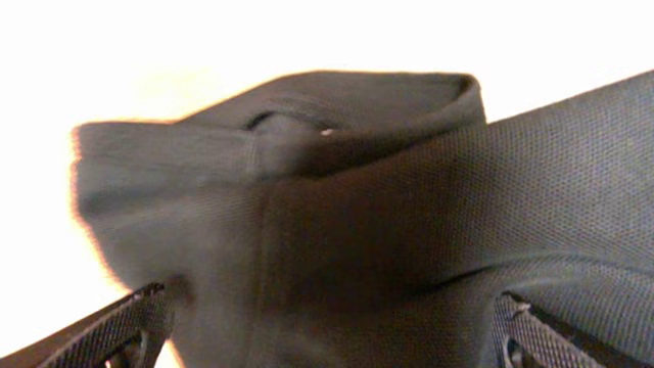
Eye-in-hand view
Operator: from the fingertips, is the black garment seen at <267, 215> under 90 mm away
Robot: Yes.
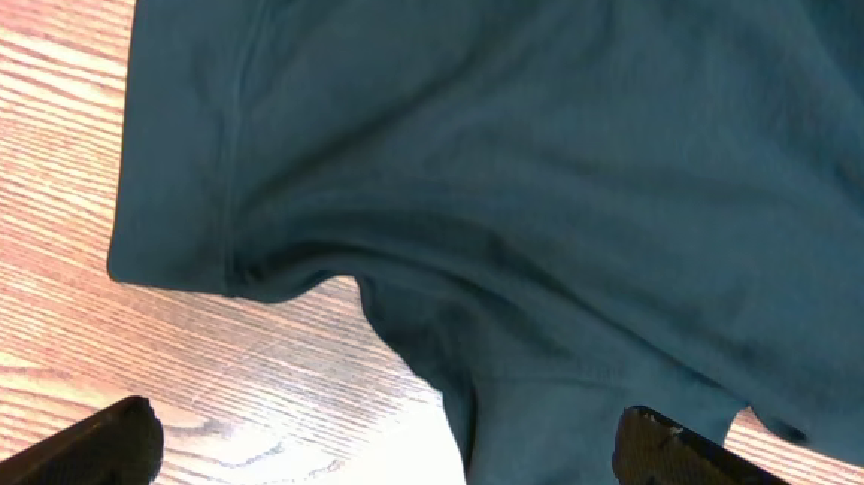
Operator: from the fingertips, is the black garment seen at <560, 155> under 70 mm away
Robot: No.
